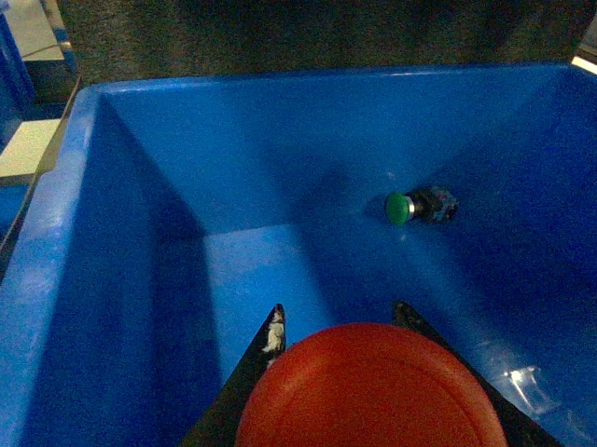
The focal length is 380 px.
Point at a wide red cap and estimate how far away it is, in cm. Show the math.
Pixel: (373, 396)
Edges: (256, 385), (479, 385)
Span in the image = 479 - 256 = 223 px
Real span ≈ 3.9 cm
Depth = focal length * real span / span in the image = 380 * 3.9 / 223 = 6.6 cm
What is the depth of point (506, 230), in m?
0.438
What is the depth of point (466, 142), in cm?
41.2
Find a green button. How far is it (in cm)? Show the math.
Pixel: (420, 206)
Edges: (385, 207), (457, 203)
Span in the image = sqrt((457 - 385)^2 + (207 - 203)^2) = 72 px
Real span ≈ 8.1 cm
Depth = focal length * real span / span in the image = 380 * 8.1 / 72 = 42.8 cm
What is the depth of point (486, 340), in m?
0.338
